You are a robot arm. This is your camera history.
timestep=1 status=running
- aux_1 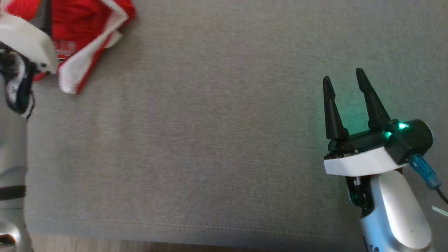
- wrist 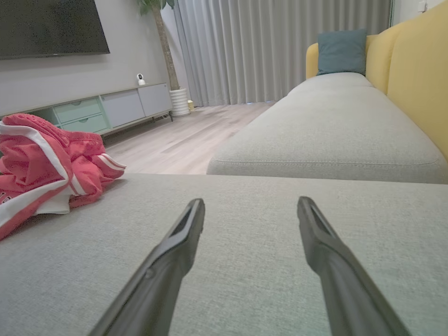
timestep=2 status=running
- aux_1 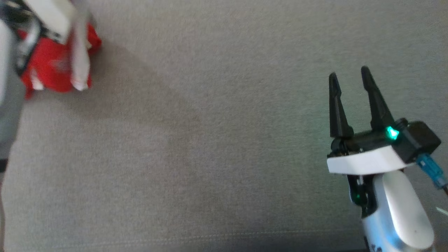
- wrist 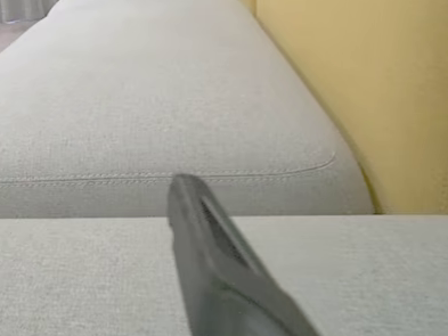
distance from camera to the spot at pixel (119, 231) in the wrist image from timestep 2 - 389 mm.
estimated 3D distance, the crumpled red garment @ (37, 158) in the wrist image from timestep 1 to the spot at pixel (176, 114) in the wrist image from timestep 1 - 3272 mm.
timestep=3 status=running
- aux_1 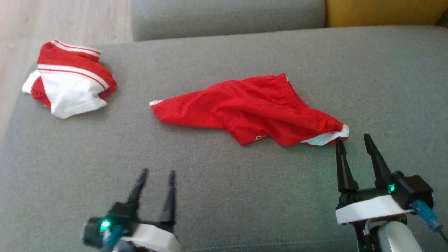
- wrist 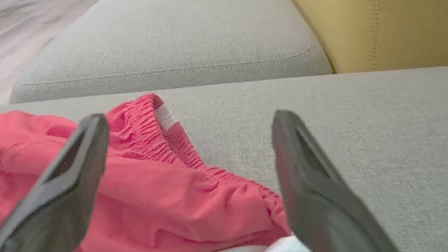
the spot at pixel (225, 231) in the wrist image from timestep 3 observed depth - 204 mm.
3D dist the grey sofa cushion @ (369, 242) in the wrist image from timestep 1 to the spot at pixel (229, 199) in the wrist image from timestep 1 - 176 mm.
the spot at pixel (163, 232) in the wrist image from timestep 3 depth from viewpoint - 214 mm.
